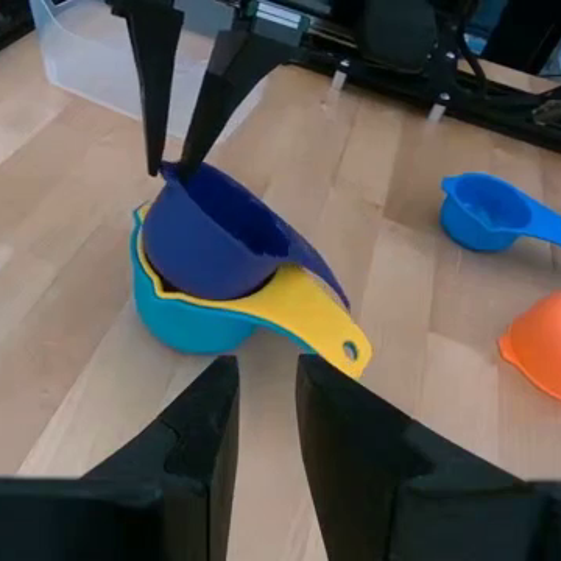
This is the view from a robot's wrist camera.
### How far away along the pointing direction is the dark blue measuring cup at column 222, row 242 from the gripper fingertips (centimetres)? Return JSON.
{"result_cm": 13}

